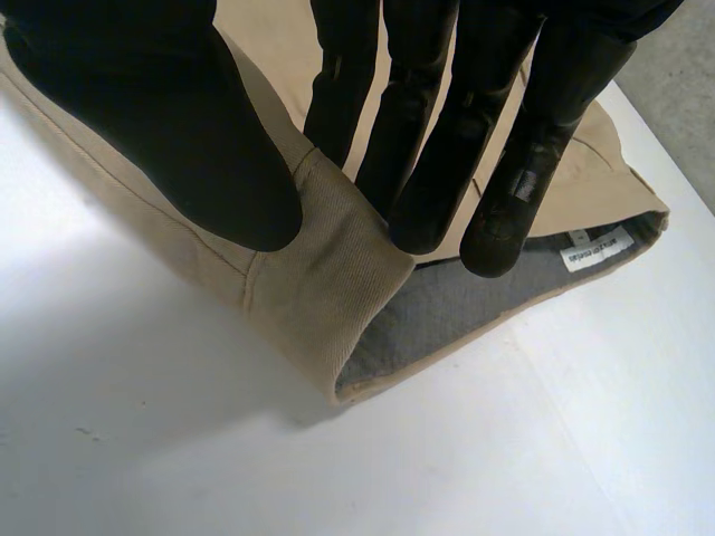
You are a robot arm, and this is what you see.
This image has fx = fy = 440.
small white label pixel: (598, 248)
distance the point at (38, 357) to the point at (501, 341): 20.3 centimeters
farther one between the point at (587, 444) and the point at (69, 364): The point at (587, 444)
